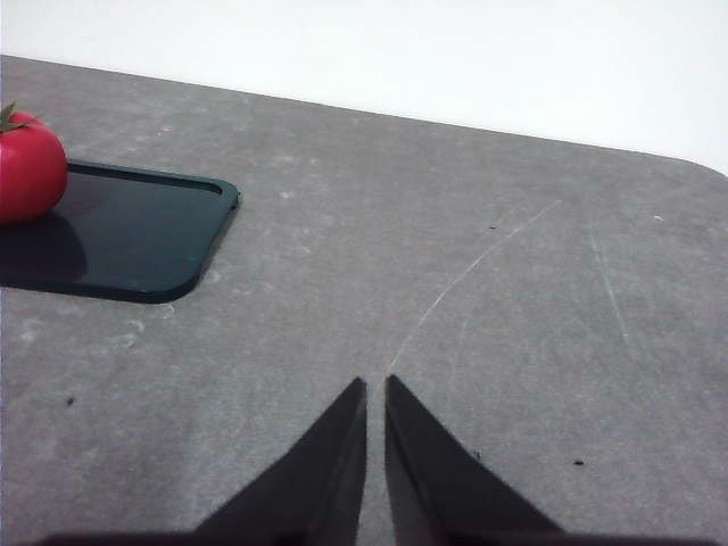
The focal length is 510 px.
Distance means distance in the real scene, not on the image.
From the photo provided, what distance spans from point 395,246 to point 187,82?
0.429m

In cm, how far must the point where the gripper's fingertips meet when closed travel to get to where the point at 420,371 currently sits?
17.9

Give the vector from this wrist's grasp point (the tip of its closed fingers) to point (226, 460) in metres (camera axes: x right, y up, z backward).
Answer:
(-0.066, -0.055, -0.107)

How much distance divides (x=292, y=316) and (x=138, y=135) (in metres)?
0.306

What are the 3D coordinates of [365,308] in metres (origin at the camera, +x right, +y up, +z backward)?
(-0.005, -0.025, -0.338)

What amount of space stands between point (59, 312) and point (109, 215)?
0.343 feet

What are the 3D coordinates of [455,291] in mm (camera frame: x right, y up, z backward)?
(60, -15, -372)

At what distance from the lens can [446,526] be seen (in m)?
0.067

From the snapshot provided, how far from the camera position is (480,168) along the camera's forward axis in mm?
588

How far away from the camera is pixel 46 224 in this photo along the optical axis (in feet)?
1.153

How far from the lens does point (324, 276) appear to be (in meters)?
0.360

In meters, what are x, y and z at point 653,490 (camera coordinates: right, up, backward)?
(0.138, -0.108, -0.254)

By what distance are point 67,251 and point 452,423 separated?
261mm

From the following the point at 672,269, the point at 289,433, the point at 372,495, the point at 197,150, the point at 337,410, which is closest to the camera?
the point at 337,410

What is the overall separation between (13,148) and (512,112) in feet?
1.910

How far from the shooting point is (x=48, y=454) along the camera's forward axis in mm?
219

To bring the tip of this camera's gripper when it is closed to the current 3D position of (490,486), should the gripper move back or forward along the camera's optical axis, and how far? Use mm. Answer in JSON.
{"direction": "back", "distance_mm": 47}

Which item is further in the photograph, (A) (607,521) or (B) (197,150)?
(B) (197,150)

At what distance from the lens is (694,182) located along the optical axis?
66.9 cm

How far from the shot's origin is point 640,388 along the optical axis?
31.7 centimetres

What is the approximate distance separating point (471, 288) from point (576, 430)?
13.0cm

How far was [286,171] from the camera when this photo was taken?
0.496 meters

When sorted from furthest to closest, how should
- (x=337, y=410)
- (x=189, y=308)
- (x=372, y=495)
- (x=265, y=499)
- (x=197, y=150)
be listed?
(x=197, y=150) → (x=189, y=308) → (x=372, y=495) → (x=337, y=410) → (x=265, y=499)

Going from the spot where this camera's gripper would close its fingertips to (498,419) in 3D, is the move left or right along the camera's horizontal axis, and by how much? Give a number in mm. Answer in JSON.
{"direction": "right", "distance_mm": 67}

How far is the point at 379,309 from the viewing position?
1.112 feet

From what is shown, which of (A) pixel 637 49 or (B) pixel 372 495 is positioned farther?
(A) pixel 637 49

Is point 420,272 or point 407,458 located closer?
point 407,458
